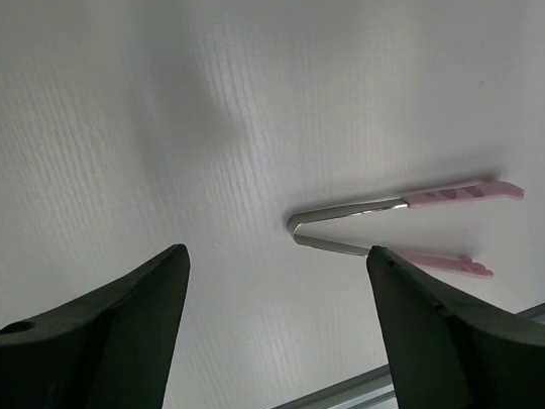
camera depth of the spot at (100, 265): 23.3 centimeters
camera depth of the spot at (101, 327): 7.9 centimeters
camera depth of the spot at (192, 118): 21.8 centimeters
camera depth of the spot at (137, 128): 21.2 centimeters
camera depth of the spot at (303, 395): 32.7 centimeters
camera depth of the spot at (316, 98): 23.5 centimeters
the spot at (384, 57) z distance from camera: 23.8 centimeters
